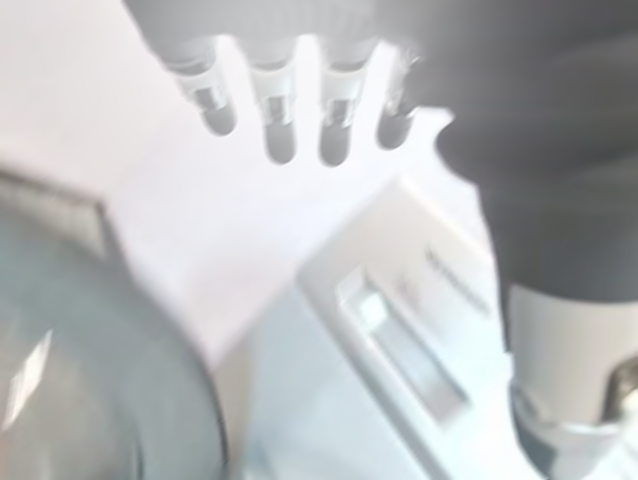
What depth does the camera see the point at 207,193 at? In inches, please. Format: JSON {"estimate_in": 39.2}
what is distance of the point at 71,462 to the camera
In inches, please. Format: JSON {"estimate_in": 8.2}
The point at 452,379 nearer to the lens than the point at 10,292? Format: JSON {"estimate": false}
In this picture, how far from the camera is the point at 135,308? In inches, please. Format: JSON {"estimate_in": 7.8}
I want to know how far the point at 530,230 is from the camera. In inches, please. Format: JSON {"estimate_in": 2.6}
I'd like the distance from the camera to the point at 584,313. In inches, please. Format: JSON {"estimate_in": 2.7}
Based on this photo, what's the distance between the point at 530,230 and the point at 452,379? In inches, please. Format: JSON {"estimate_in": 9.0}
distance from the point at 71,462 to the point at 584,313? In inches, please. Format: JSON {"estimate_in": 10.0}
